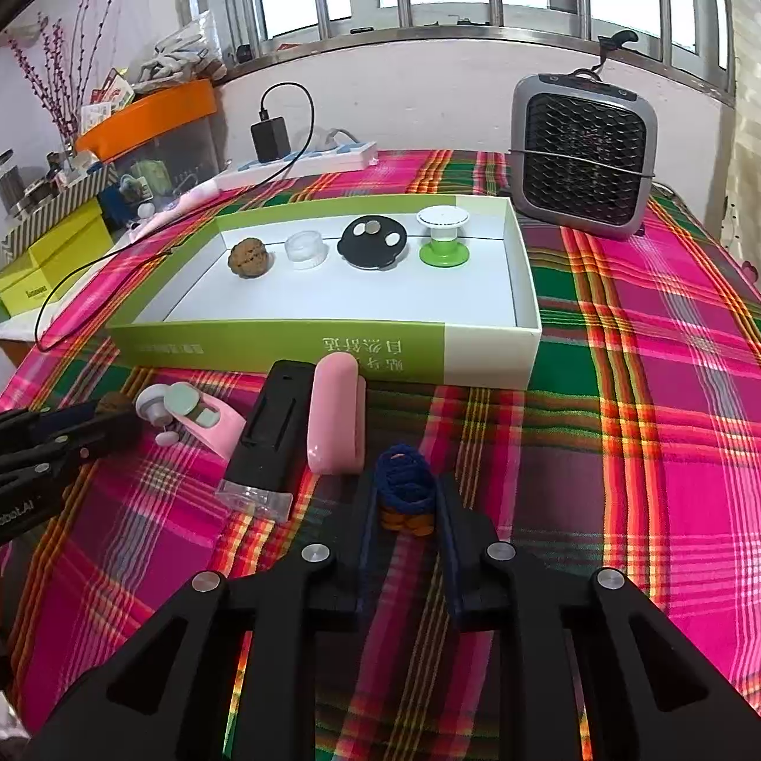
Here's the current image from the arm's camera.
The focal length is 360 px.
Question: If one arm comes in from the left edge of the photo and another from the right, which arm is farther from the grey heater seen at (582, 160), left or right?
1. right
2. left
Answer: 2

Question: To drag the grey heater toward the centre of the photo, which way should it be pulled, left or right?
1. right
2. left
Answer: 2

